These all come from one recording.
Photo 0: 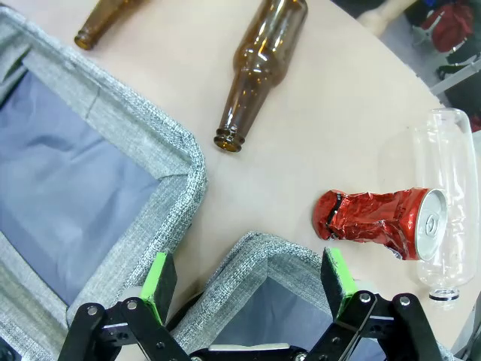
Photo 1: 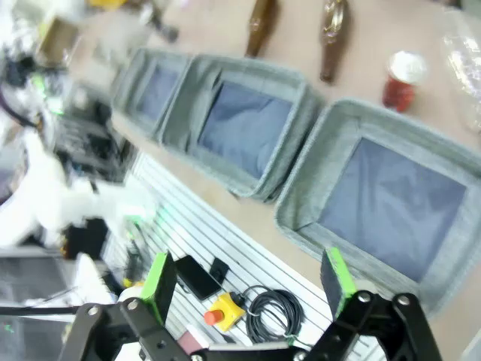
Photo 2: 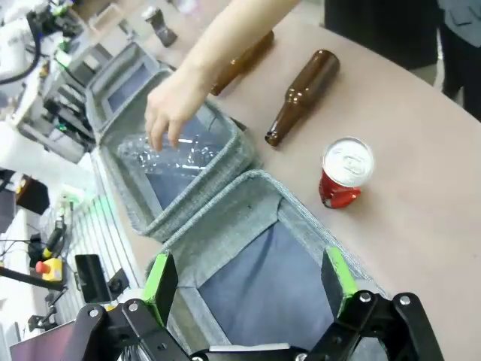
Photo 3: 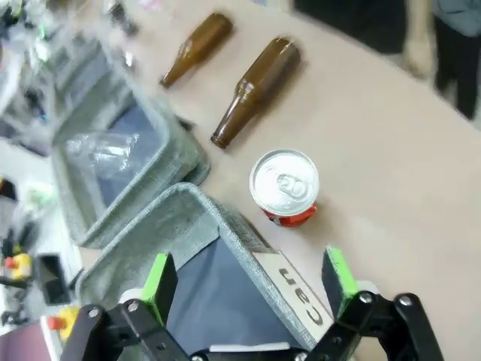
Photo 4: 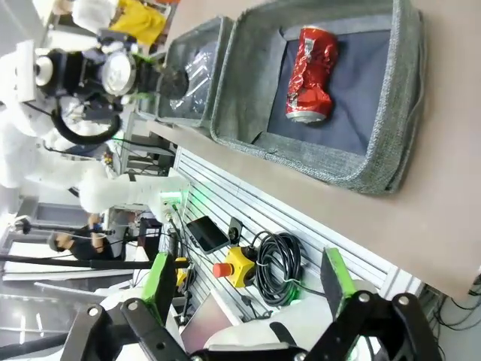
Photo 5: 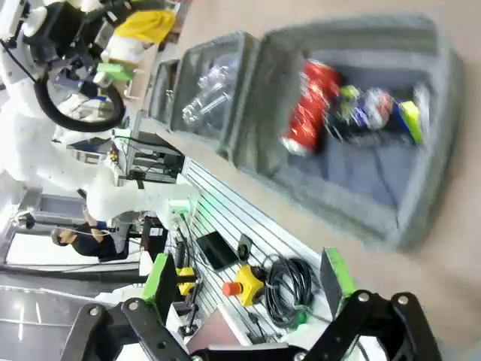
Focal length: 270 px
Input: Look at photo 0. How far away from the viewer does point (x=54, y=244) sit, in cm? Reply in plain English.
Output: Looking through the camera, point (x=54, y=244) is about 22.2 cm away.
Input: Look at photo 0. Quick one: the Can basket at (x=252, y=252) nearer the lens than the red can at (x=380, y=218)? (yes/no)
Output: yes
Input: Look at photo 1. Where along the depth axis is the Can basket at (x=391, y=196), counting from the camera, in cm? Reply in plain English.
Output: Seen from the camera, the Can basket at (x=391, y=196) lies at a depth of 37.9 cm.
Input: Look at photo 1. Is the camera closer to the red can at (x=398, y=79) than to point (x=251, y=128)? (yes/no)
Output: yes
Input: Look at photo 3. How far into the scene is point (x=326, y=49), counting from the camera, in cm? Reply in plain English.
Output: Looking through the camera, point (x=326, y=49) is about 38.8 cm away.
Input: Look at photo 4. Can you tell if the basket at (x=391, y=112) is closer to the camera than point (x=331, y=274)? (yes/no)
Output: no
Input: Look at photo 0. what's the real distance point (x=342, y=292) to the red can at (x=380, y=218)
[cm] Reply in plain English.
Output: Measured in 3D, the distance from point (x=342, y=292) to the red can at (x=380, y=218) is 10.9 cm.
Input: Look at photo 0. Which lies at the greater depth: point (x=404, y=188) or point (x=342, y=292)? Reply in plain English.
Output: Between point (x=342, y=292) and point (x=404, y=188), the one that lies farther from the camera is point (x=404, y=188).
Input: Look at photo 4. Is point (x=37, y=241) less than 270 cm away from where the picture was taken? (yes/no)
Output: no
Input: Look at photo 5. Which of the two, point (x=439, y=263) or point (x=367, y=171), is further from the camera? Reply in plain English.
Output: Out of point (x=439, y=263) and point (x=367, y=171), the one further from the camera is point (x=367, y=171).
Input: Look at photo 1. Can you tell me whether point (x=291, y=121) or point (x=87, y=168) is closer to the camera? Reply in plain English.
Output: Between point (x=87, y=168) and point (x=291, y=121), the nearer to the camera turns out to be point (x=291, y=121).
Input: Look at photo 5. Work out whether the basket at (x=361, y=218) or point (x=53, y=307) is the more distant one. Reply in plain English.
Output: Between the basket at (x=361, y=218) and point (x=53, y=307), the object deeper in the scene is point (x=53, y=307).
